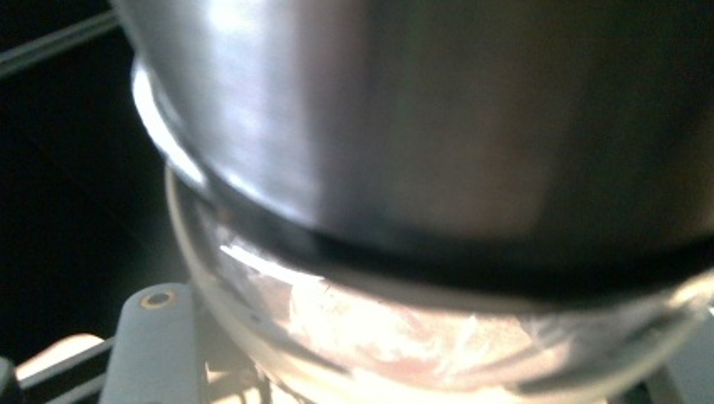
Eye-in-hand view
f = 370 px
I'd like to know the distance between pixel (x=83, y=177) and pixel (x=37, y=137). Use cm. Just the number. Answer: 12.6
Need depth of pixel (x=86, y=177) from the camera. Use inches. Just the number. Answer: 33.2
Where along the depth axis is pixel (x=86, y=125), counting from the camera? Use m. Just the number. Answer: 0.837
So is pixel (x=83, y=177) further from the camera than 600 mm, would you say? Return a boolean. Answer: True
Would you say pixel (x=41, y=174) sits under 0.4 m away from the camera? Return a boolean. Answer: False
